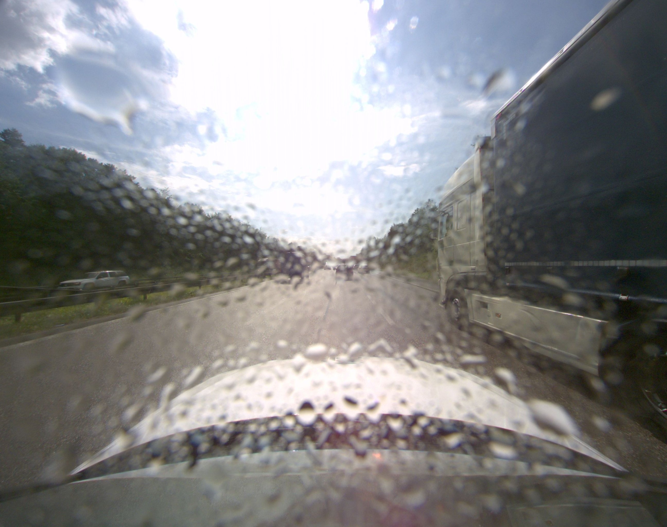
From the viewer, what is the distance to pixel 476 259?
4.91m

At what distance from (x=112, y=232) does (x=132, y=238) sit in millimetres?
2486

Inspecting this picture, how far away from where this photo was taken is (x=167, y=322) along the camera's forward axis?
6.71m

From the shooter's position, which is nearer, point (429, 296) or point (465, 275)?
point (465, 275)

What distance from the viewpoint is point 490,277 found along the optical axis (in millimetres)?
4414

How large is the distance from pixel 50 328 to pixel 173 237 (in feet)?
189

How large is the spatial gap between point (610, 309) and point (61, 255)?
156 ft

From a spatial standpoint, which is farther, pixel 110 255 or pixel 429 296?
pixel 110 255

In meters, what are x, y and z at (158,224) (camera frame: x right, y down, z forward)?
(-33.02, -6.76, 45.74)

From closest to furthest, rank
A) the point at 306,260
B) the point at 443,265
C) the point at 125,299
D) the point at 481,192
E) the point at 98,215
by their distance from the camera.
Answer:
the point at 481,192, the point at 443,265, the point at 125,299, the point at 306,260, the point at 98,215

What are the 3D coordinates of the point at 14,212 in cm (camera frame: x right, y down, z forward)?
(-3505, -528, 2701)

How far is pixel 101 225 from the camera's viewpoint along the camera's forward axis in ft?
125

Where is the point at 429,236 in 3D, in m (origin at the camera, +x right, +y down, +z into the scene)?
(16.63, -4.53, 45.53)

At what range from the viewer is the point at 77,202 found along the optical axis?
37.5m

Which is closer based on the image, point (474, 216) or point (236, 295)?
point (474, 216)

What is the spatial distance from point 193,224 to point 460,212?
234 feet

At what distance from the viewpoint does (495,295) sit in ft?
14.4

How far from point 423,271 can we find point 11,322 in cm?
3489

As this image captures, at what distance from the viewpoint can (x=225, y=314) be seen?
26.2 ft

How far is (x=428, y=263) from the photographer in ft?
115

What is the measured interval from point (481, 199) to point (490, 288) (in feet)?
5.43

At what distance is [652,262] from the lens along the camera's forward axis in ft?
6.88

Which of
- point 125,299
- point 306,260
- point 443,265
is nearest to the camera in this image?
point 443,265
